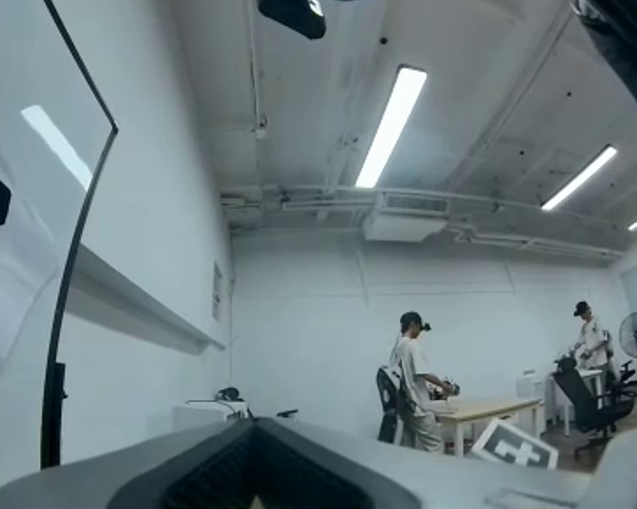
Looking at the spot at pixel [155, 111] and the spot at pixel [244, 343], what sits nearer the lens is the spot at pixel [155, 111].
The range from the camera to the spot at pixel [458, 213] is three hundred eighty-four centimetres.
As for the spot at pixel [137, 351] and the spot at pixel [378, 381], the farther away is the spot at pixel [378, 381].
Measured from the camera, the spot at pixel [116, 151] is seventy-seven centimetres away.
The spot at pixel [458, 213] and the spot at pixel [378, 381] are two hundred eighty centimetres apart.
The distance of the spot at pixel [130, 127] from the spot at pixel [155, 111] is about thirty-three centimetres.
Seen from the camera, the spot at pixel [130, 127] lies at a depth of eighty-seven centimetres.
